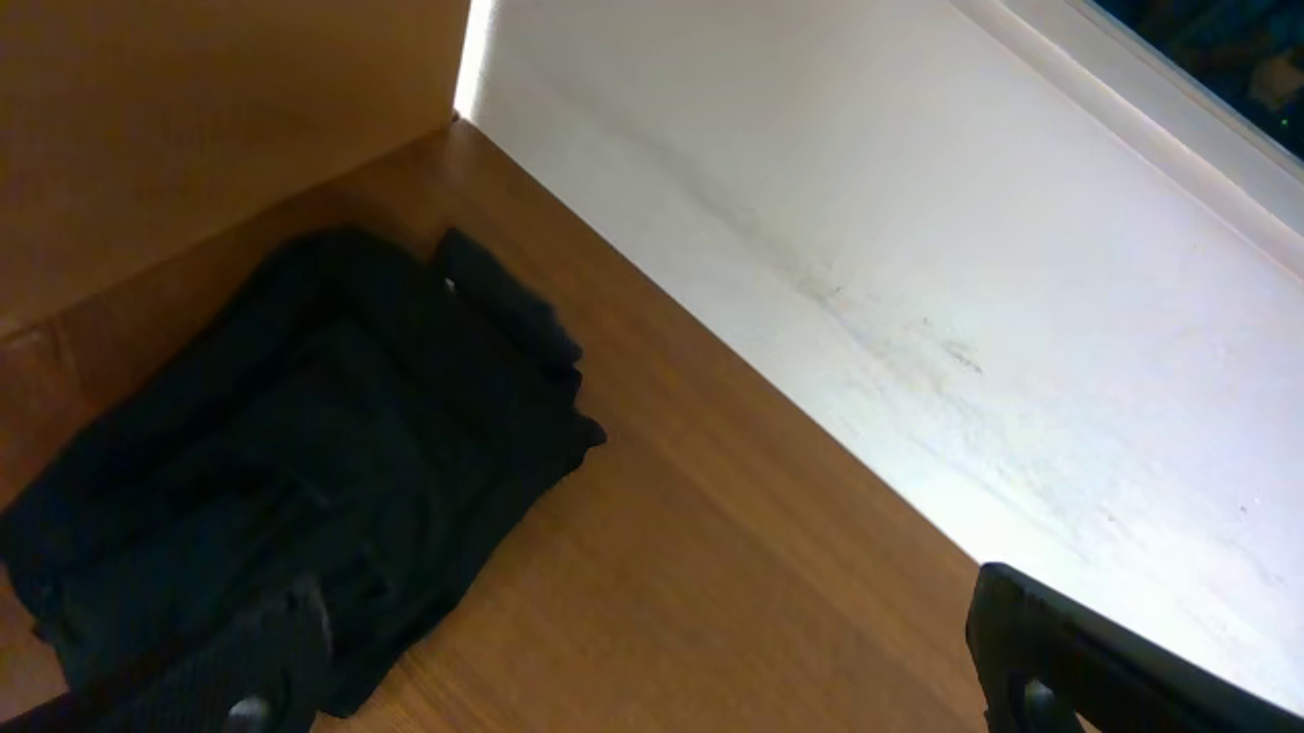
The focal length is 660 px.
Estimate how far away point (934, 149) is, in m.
0.462
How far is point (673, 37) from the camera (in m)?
0.525
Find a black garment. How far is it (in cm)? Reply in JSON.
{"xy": [337, 448], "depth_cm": 42.0}
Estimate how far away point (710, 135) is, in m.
0.556
